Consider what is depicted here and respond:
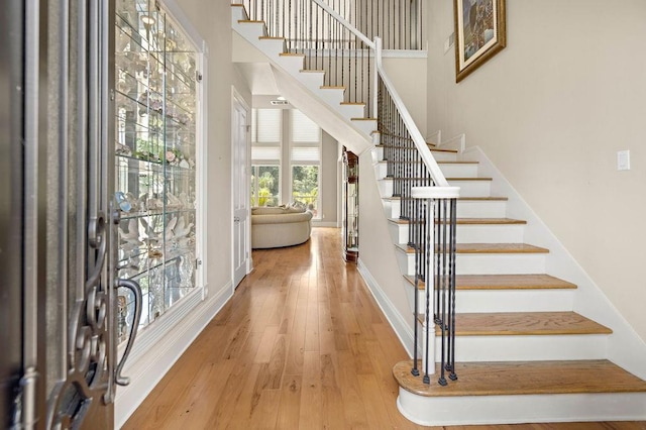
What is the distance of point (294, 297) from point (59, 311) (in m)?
2.93

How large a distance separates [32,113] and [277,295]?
3.13 metres

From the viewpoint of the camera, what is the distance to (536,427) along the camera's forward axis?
151 centimetres

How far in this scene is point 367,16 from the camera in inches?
234

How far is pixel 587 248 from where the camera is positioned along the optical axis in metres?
1.98

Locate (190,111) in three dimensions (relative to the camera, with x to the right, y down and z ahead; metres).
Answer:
(-1.05, -0.82, 2.51)

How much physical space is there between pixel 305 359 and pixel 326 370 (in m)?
0.19

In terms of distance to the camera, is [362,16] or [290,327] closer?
[290,327]

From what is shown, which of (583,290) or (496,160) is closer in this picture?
(583,290)

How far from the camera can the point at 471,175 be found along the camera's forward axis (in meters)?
3.37

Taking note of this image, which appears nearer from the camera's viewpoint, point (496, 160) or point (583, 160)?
point (583, 160)

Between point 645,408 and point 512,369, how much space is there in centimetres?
58

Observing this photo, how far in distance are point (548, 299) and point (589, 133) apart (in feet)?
3.52

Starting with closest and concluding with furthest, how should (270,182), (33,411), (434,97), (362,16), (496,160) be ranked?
(33,411) → (496,160) → (434,97) → (362,16) → (270,182)

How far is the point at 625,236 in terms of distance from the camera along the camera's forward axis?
1.71m

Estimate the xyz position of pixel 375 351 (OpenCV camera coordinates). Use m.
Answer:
(0.37, 0.94, 2.19)

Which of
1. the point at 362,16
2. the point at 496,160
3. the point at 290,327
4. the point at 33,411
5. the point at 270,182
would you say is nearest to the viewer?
the point at 33,411

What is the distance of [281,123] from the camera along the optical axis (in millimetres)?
11211

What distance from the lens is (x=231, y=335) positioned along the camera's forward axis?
2434mm

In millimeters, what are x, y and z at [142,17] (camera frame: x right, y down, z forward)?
(-1058, -1159, 1858)

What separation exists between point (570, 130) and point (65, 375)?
2774 mm

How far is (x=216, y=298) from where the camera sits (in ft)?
9.47

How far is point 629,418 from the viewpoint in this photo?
5.03 feet
